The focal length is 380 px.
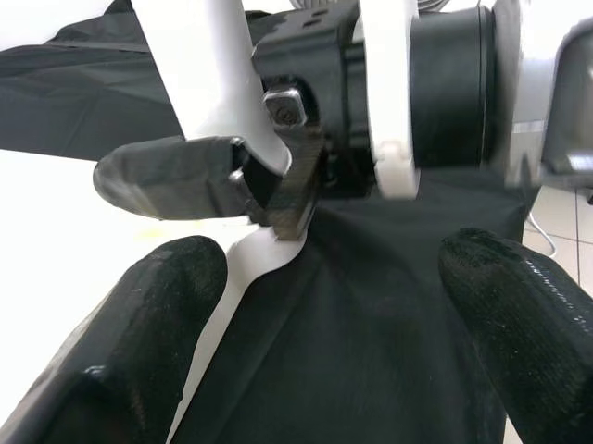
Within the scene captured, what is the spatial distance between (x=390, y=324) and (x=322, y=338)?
2.9cm

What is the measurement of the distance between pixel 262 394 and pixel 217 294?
0.065 metres

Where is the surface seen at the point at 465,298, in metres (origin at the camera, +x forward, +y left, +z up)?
(0.084, -0.037, -0.017)

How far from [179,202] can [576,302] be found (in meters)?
0.081

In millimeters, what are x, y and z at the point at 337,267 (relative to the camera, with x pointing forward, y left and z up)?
(180, -18, -21)

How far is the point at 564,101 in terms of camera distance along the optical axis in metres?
0.080

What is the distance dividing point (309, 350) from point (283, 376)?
0.015 m

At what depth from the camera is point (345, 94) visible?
90mm

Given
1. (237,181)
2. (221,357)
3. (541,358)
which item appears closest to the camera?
(541,358)

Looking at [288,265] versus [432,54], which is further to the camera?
[288,265]

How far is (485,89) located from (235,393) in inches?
5.14

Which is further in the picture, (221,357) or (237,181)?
(221,357)

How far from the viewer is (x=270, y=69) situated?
0.096m

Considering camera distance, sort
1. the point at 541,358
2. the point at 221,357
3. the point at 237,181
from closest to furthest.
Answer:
the point at 541,358, the point at 237,181, the point at 221,357

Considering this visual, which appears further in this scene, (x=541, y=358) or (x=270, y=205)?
(x=270, y=205)

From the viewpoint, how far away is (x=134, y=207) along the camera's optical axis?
0.102 m

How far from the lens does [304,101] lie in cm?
9.4

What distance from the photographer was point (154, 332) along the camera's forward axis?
0.208ft

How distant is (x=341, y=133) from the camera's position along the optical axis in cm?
9.7

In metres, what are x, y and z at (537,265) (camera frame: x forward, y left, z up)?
(0.069, -0.044, -0.008)

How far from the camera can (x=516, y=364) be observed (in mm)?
66

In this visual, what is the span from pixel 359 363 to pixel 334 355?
0.034 ft

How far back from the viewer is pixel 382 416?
13.2 centimetres
